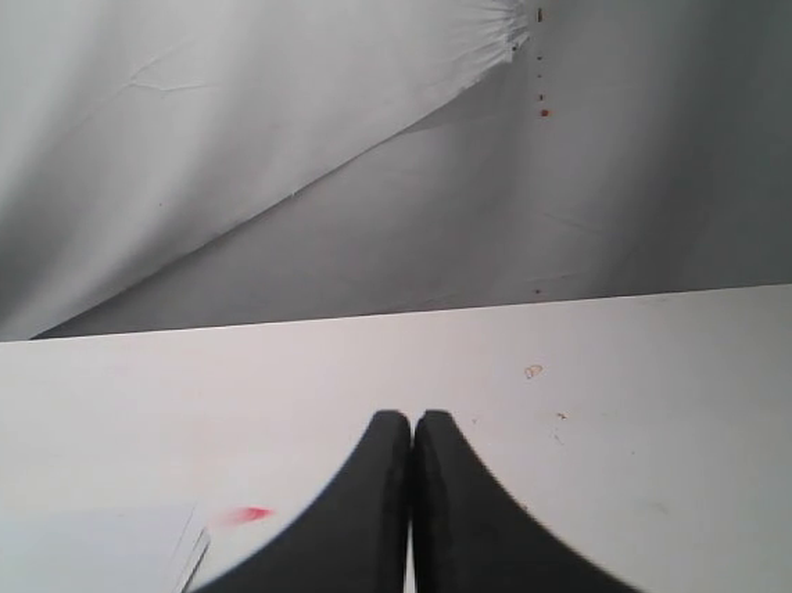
### Is the paper at (72,583) located at the right of the gripper, in this picture? Answer yes or no.
No

### In this picture, how far from the camera is the paper at (72,583)? Give it in centimeters. Number only.
39.7

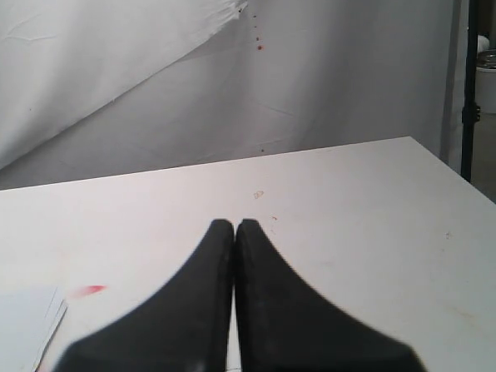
### Is the paper at (6,325) located at the right of the gripper, in this picture? Answer yes or no.
No

### In this picture, how far from the camera is the paper at (6,325)? Give it in centimeters. Number only.
40.4

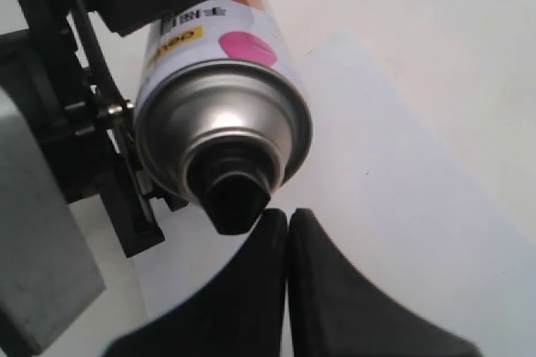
### Is the can at (220,72) located at the right of the gripper, in this picture? Answer yes or no.
No

### In this picture, how far from the camera is the can at (220,72)? Give it in centimeters. Number only.
13.6

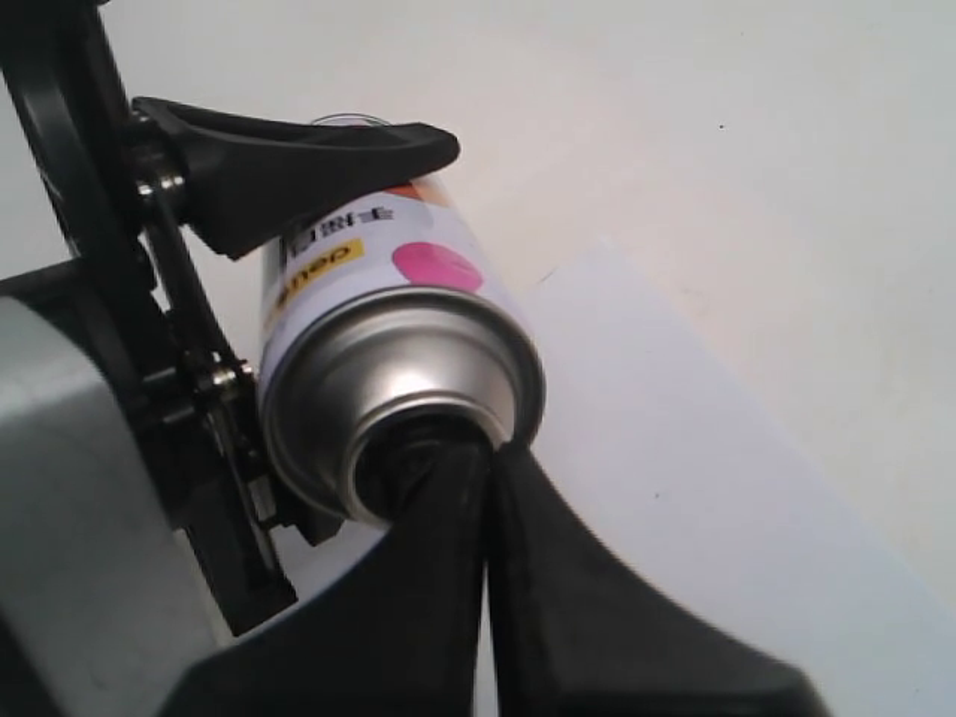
### Is the paper at (672,493) located at the right of the gripper, in this picture? Answer yes or no.
Yes

### In this picture, how far from the camera is the spray can at (396,375)? Give it in centimeters. Number only.
13.5

